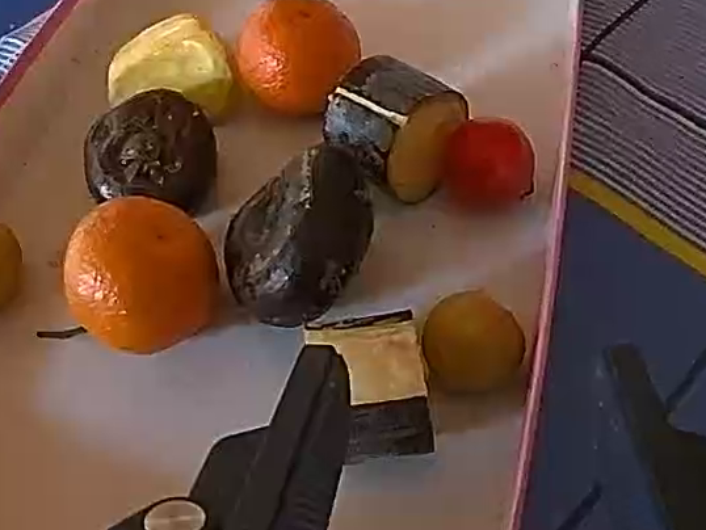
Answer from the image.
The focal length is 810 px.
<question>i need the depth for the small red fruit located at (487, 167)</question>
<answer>around 22 centimeters</answer>
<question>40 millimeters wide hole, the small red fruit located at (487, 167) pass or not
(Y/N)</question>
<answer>Y</answer>
